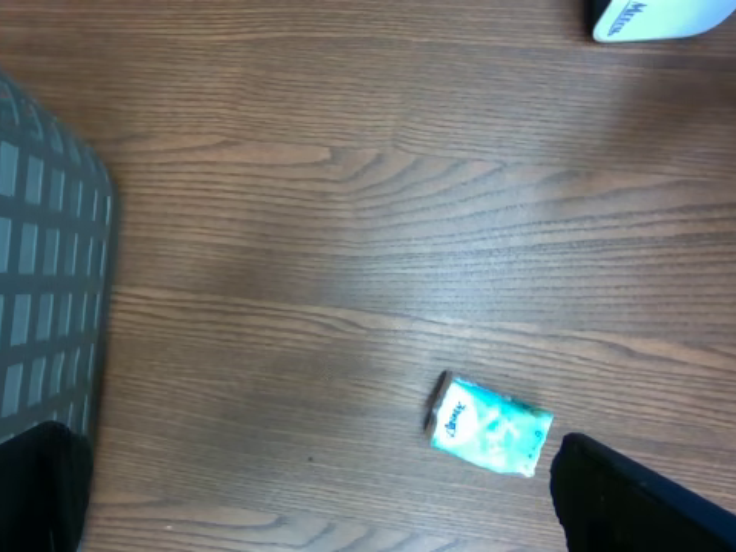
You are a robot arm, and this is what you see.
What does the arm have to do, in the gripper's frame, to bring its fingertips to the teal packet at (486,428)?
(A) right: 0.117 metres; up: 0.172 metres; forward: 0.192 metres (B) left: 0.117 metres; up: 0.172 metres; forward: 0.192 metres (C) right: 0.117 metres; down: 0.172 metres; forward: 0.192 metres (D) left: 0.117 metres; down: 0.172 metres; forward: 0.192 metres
C
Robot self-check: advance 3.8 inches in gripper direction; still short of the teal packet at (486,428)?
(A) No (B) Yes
B
